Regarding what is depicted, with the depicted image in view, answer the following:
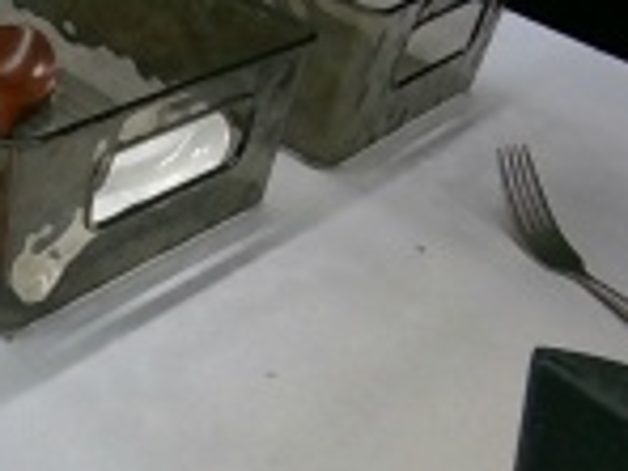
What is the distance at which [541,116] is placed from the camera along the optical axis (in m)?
0.540

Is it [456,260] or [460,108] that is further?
[460,108]

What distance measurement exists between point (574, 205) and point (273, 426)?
0.741ft

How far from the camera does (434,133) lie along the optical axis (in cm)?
49.6

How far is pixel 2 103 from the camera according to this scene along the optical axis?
388mm

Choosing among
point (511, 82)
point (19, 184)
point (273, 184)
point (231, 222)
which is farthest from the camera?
point (511, 82)

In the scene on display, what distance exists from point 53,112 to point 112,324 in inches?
5.53

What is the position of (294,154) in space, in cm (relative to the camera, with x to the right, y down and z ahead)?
(-1.1, -3.7, 44.5)

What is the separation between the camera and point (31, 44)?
15.85 inches

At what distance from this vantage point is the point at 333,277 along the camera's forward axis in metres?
0.376

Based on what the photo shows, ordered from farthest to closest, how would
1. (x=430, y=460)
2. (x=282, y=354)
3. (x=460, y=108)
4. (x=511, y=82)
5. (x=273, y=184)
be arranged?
(x=511, y=82), (x=460, y=108), (x=273, y=184), (x=282, y=354), (x=430, y=460)

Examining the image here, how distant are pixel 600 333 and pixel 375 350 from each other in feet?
0.326

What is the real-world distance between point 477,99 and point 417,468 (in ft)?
0.920

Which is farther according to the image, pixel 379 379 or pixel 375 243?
pixel 375 243

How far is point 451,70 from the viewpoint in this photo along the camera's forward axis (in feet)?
1.651

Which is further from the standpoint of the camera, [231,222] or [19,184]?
[231,222]

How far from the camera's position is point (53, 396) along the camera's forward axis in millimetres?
282

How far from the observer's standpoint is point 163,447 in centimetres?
27.9

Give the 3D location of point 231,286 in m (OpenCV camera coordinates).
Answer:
(-0.032, 0.019, 0.353)

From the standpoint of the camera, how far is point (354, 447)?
11.93 inches

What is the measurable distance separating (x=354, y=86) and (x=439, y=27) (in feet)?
0.205

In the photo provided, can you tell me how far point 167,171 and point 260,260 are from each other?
5.1 cm

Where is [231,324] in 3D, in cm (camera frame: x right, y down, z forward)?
(-3.0, 3.2, 33.5)
